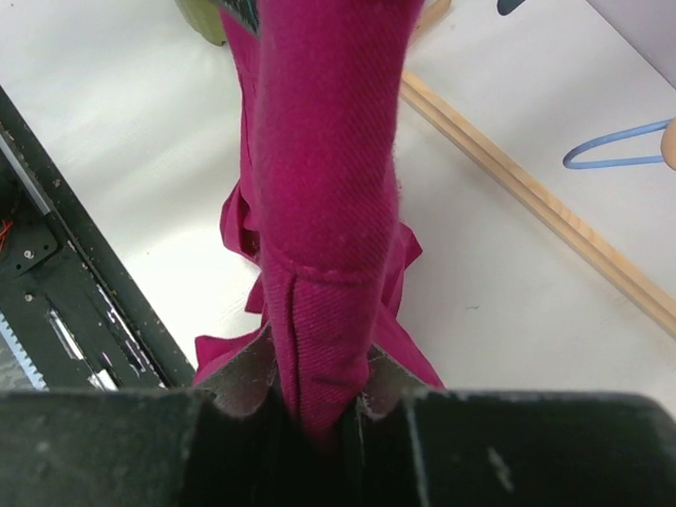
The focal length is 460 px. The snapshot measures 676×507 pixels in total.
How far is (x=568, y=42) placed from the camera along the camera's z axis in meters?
0.617

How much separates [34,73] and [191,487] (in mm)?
746

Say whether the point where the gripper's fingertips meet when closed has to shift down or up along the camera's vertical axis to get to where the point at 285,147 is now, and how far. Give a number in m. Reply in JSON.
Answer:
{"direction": "up", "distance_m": 0.032}

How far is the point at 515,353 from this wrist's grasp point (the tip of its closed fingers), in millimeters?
462

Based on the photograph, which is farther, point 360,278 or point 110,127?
point 110,127

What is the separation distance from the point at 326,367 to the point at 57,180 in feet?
2.070

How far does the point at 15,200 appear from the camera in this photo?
0.549 metres

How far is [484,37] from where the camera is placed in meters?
0.617

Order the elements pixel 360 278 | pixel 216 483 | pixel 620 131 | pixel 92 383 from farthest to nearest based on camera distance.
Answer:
pixel 620 131, pixel 92 383, pixel 360 278, pixel 216 483

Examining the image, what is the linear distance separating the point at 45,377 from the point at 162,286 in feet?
0.564

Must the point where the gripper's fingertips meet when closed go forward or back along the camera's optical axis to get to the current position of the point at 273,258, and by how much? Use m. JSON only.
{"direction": "back", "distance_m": 0.079}

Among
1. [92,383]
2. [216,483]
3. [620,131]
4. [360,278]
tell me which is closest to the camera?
[216,483]

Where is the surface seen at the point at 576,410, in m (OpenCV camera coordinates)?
(0.018, 0.012, 0.034)

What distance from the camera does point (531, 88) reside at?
60.5cm

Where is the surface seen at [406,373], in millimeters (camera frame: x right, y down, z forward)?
(12, 22, 84)

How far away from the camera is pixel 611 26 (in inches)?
24.49

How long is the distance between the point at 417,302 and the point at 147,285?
13.06 inches

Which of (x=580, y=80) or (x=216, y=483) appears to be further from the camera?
(x=580, y=80)

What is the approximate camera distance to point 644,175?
58.5 centimetres

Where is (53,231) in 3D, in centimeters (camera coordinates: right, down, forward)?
(-36.0, -2.7, 55.8)

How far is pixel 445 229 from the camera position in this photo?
22.45 inches

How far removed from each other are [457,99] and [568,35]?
0.584ft

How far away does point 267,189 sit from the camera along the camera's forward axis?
0.067 m

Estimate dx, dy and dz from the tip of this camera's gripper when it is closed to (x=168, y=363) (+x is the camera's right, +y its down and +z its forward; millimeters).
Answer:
(-196, 115, 389)

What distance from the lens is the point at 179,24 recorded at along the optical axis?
2.022 ft

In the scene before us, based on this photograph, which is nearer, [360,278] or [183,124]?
[360,278]

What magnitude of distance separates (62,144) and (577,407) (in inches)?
27.03
